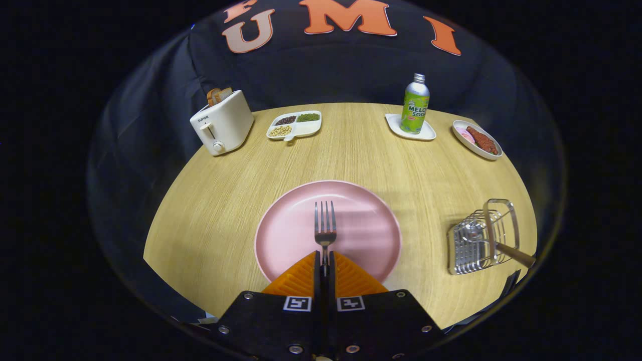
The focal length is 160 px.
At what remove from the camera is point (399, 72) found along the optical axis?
44.5 cm

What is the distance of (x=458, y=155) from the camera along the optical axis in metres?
0.316

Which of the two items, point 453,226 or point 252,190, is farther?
point 252,190

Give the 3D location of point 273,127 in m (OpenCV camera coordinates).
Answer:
(-0.154, -0.208, 0.448)

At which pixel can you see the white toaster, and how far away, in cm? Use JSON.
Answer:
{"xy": [223, 125], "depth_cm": 33.9}

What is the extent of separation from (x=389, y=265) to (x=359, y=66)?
2.358 feet

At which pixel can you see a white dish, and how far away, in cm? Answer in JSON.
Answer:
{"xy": [296, 125], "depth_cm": 43.5}

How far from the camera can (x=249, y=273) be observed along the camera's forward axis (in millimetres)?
196

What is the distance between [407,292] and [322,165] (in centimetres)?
30.5

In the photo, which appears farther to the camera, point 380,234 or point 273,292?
point 380,234

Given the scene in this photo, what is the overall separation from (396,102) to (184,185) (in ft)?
2.801

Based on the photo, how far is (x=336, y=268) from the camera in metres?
0.109

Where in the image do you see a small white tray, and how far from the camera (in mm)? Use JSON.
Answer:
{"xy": [424, 133], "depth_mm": 380}

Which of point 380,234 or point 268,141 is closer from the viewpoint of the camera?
point 380,234

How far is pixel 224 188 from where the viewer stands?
0.323 metres

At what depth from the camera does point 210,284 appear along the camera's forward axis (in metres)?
0.174

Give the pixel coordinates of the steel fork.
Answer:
(324, 225)

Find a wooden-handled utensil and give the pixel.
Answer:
(511,253)

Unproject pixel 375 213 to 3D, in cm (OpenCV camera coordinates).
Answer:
(7.7, 4.5, 23.9)

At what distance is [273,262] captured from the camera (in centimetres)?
20.0

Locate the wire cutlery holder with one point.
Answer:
(481, 236)

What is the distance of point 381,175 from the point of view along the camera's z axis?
304 millimetres

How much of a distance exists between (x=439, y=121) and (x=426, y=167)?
0.323 metres
